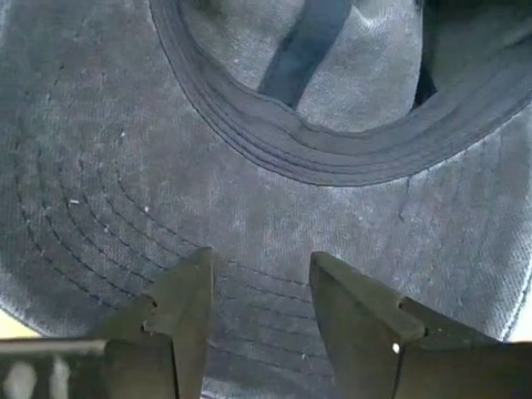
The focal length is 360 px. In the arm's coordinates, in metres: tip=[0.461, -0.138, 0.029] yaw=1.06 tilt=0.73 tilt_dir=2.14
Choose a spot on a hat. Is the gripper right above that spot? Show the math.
Hat: pixel (270, 131)
Going straight down, the gripper lands at: (246, 269)
Offset right in the image ≈ 0.007 m
Offset up in the image ≈ 0.050 m
Image right, in the arm's axes = (cos(yaw), sin(yaw)) = (cos(1.06), sin(1.06)) = (0.489, 0.872)
Image up, in the arm's axes = (-sin(yaw), cos(yaw)) = (-0.872, 0.489)
Move = offset right × image right + offset up × image up = 0.007 × (0.489, 0.872) + 0.050 × (-0.872, 0.489) = (-0.040, 0.031) m
New position = tip + move = (0.461, -0.138) + (-0.040, 0.031) = (0.421, -0.107) m
Length of the move = √((-0.040)² + 0.031²) = 0.051 m
Lined up (within 0.02 m)? 0.051 ≥ 0.02, so no
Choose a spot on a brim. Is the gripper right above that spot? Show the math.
Brim: pixel (91, 181)
Going straight down, the gripper lands at: (246, 269)
Offset right in the image ≈ -0.052 m
Offset up in the image ≈ 0.023 m
Image right, in the arm's axes = (cos(yaw), sin(yaw)) = (cos(1.06), sin(1.06)) = (0.489, 0.872)
Image up, in the arm's axes = (-sin(yaw), cos(yaw)) = (-0.872, 0.489)
Move = offset right × image right + offset up × image up = -0.052 × (0.489, 0.872) + 0.023 × (-0.872, 0.489) = (-0.045, -0.034) m
New position = tip + move = (0.461, -0.138) + (-0.045, -0.034) = (0.416, -0.172) m
Length of the move = √((-0.045)² + (-0.034)²) = 0.056 m
Lined up (within 0.02 m)? 0.056 ≥ 0.02, so no
